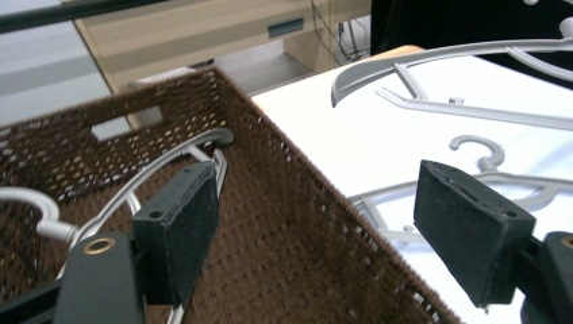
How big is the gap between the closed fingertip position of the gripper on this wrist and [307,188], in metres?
0.129

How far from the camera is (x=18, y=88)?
1099mm

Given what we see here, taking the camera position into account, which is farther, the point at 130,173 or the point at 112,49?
the point at 112,49

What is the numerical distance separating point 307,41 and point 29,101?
1425 millimetres

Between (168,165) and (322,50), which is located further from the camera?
(322,50)

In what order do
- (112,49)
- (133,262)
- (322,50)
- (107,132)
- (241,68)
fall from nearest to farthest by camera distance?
(133,262), (112,49), (107,132), (322,50), (241,68)

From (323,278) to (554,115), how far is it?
1.418 feet

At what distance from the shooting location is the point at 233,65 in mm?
2060

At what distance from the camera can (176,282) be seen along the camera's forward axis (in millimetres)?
71

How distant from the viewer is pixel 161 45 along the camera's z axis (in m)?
1.288

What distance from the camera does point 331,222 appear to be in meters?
0.220

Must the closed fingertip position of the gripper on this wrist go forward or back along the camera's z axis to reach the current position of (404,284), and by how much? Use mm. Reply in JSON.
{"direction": "forward", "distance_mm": 48}

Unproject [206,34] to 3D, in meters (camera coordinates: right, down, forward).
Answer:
(-0.375, -0.587, 1.348)

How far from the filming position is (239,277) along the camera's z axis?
0.280 m

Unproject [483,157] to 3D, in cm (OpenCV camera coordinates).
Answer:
(24.9, -0.5, 37.1)

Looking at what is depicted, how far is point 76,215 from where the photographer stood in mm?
352

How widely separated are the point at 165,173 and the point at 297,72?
1.633 m

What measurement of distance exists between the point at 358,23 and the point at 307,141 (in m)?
1.611

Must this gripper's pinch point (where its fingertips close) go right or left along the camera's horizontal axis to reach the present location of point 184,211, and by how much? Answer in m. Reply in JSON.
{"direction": "left", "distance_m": 0.036}

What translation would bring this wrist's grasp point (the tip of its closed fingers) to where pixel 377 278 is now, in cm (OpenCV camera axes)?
(4.9, 6.8, 7.5)

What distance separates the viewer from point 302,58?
196.5 cm

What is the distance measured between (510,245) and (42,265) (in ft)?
1.303

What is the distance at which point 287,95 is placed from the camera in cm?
57.8

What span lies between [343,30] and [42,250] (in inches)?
69.84

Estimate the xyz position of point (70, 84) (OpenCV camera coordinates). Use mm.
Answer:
(-873, -311, 1172)

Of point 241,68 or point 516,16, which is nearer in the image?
point 516,16

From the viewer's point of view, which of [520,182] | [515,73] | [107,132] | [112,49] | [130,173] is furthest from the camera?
[107,132]
